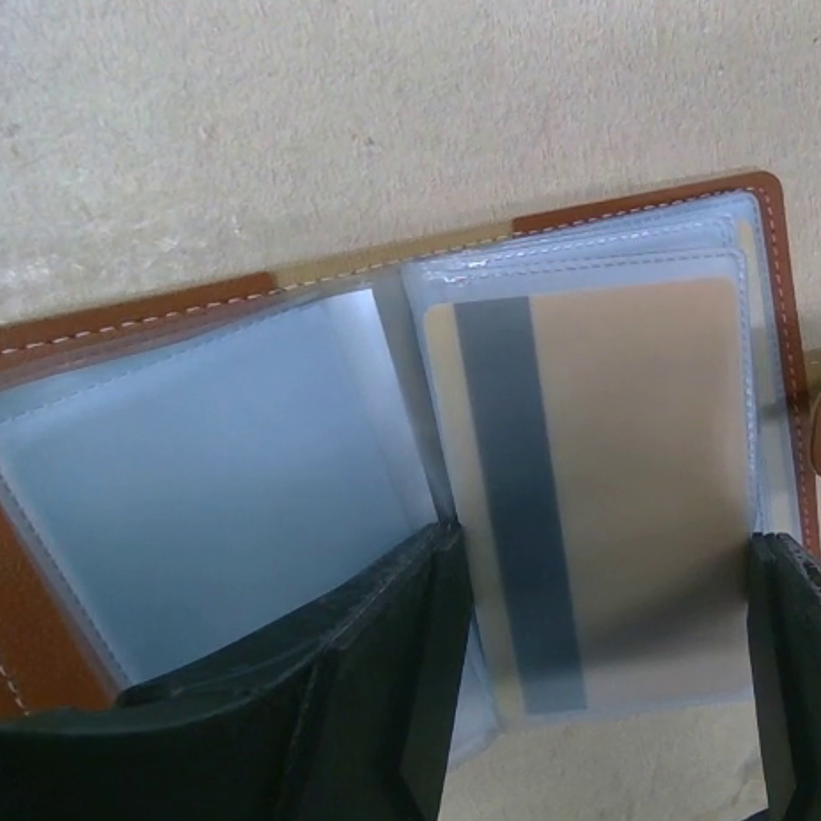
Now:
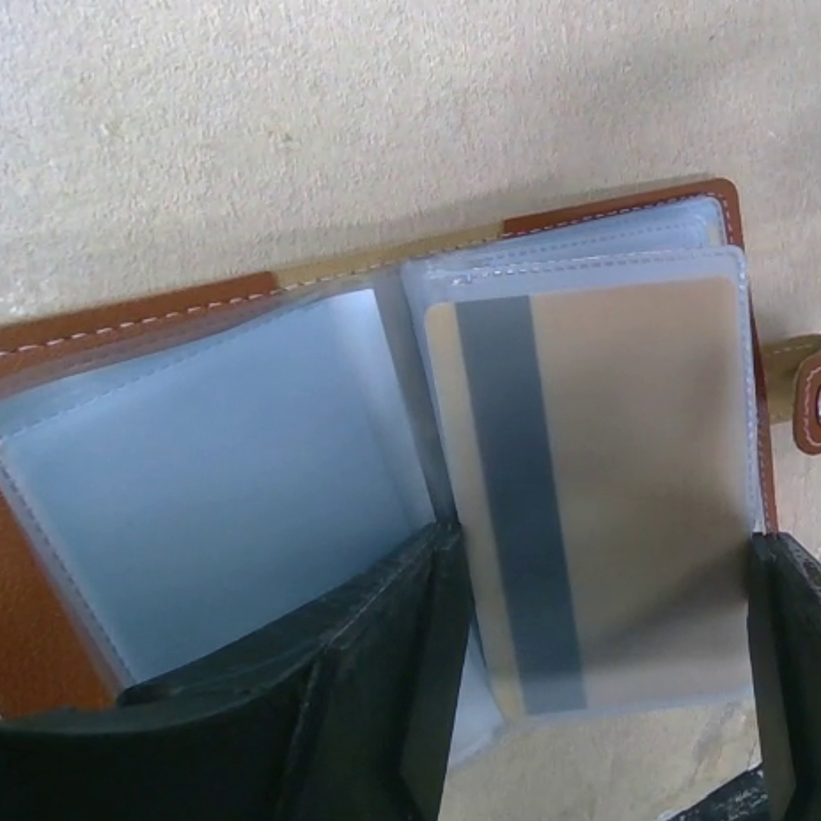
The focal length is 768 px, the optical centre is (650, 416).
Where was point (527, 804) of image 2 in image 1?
[565, 800]
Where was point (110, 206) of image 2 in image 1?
[204, 205]
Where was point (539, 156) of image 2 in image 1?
[620, 164]
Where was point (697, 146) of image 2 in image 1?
[791, 155]
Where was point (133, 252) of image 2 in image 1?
[223, 249]
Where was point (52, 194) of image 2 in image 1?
[154, 192]
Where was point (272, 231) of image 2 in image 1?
[350, 232]
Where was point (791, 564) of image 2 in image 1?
on the gripper
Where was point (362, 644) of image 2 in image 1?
on the gripper
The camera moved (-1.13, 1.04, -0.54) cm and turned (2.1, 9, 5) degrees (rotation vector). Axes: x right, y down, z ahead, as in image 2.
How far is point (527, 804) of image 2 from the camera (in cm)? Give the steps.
Same point in image 1: (565, 800)
Lens distortion: small
With the camera's turn undone = (565, 800) rotated by (-2.1, -9, -5) degrees = (474, 859)
Parallax in y = 859 - 804 = 55 px
Pixels from centre = 859 - 416 = 443 px
Depth = (focal length · move down - pixels from centre · move ahead) / parallax = (768 · 1.04 - 443 · (-0.54)) / 55 = (798.72 - (-239.22)) / 55 = 1037.94 / 55 = 18.9 cm
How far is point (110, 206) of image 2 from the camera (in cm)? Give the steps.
Same point in image 1: (204, 205)
Lens distortion: small
With the camera's turn undone = (204, 205) rotated by (-2.1, -9, -5) degrees = (12, 262)
Parallax in x = 12 - 110 = -98 px
Pixels from centre = 12 - 650 = -638 px
Depth = (focal length · move right - pixels from centre · move ahead) / parallax = (768 · (-1.13) - (-638) · (-0.54)) / (-98) = (-867.84 - 344.52) / (-98) = -1212.36 / (-98) = 12.4 cm
